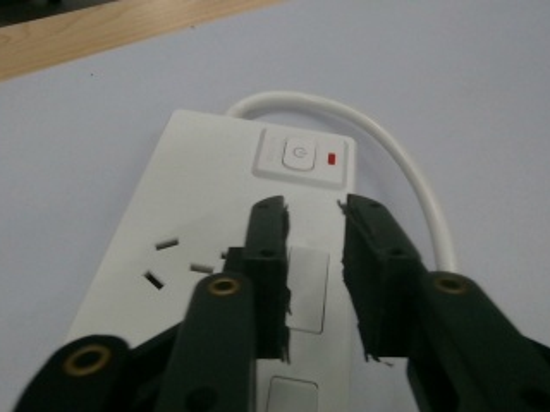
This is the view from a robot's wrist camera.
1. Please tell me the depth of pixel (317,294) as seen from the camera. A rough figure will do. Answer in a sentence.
The distance from the camera to pixel (317,294) is 13 cm.
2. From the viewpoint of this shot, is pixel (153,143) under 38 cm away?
yes
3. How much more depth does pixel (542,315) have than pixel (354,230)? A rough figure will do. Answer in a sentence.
The additional distance from the camera to pixel (542,315), beyond pixel (354,230), is 6 cm.
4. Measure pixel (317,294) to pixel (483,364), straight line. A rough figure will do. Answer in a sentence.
Pixel (317,294) and pixel (483,364) are 7 cm apart.
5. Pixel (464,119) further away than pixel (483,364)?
yes
